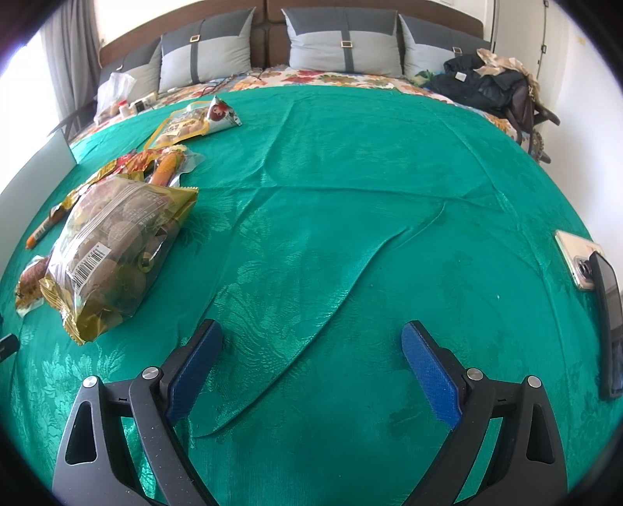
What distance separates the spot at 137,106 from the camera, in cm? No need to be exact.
71

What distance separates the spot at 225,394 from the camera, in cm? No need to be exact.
9

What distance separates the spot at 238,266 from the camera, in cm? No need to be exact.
14

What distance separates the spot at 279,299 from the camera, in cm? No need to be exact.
12

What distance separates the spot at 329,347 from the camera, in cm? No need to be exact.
11

